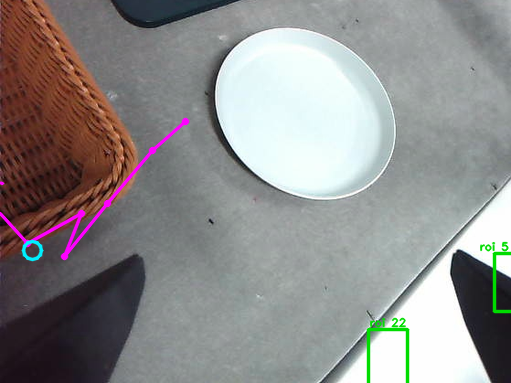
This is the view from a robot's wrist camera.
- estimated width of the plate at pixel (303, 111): 189 mm.
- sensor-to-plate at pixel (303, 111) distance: 419 mm.
